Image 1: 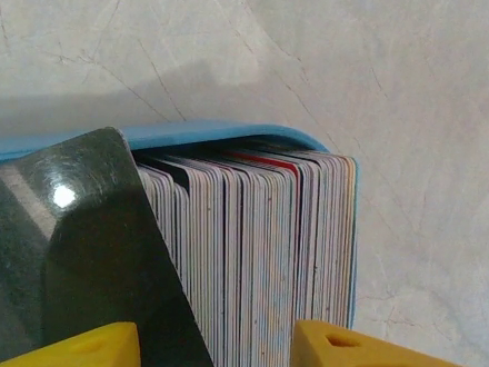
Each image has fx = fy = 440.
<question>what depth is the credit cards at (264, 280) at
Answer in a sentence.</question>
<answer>The depth of the credit cards at (264, 280) is 11.1 cm.</answer>
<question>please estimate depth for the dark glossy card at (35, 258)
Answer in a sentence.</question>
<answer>The distance from the camera to the dark glossy card at (35, 258) comes out to 8.1 cm.</answer>
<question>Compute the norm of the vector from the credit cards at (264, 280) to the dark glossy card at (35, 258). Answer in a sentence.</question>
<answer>Measured in 3D, the distance from the credit cards at (264, 280) to the dark glossy card at (35, 258) is 5.5 cm.</answer>
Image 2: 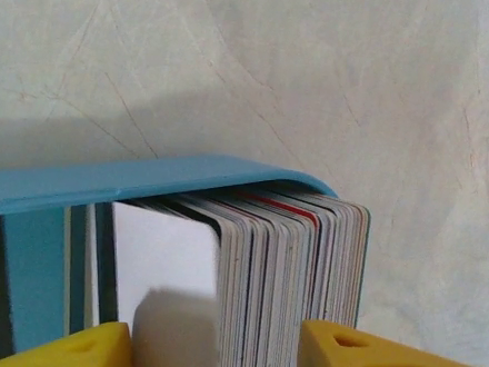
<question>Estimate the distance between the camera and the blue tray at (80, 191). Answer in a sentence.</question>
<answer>The distance from the camera to the blue tray at (80, 191) comes out to 9.8 cm.</answer>
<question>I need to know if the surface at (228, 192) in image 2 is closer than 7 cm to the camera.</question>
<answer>No</answer>
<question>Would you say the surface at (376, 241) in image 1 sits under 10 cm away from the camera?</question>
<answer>No</answer>
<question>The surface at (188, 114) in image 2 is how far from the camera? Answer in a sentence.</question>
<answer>The distance between the lens and the surface at (188, 114) in image 2 is 15.2 cm.</answer>
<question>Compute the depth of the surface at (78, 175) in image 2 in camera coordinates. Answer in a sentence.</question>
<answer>The distance from the camera to the surface at (78, 175) in image 2 comes out to 11.7 cm.</answer>
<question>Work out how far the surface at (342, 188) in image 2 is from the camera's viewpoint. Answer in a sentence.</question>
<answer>The surface at (342, 188) in image 2 is at a depth of 20.5 cm.</answer>
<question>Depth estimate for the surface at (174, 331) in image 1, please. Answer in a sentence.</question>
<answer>Seen from the camera, the surface at (174, 331) in image 1 lies at a depth of 9.1 cm.</answer>
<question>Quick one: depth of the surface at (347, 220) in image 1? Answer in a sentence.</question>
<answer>Relative to the camera, the surface at (347, 220) in image 1 sits at a depth of 12.2 cm.</answer>
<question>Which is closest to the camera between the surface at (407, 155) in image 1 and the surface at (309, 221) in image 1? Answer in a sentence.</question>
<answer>Out of the surface at (407, 155) in image 1 and the surface at (309, 221) in image 1, closest to the camera is the surface at (309, 221) in image 1.</answer>
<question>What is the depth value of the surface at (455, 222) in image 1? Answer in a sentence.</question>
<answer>The z-distance from the camera to the surface at (455, 222) in image 1 is 24.5 cm.</answer>
